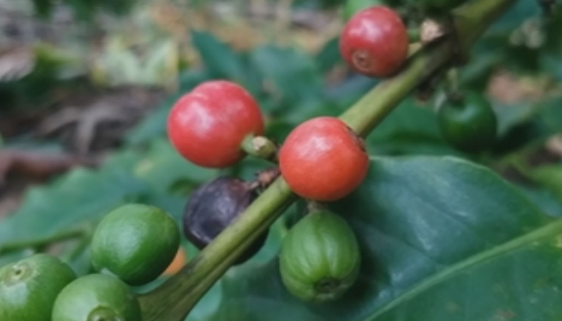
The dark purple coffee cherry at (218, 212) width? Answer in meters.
0.013 meters
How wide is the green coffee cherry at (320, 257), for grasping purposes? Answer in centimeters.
1.2 centimeters
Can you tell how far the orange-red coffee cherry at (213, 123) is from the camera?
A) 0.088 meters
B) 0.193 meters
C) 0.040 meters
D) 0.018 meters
B)
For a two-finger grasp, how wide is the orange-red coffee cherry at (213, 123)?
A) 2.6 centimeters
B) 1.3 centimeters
B)
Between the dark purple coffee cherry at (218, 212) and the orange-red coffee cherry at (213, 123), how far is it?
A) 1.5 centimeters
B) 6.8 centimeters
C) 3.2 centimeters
A)
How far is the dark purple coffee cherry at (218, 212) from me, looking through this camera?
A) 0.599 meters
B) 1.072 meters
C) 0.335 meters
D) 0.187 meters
D)
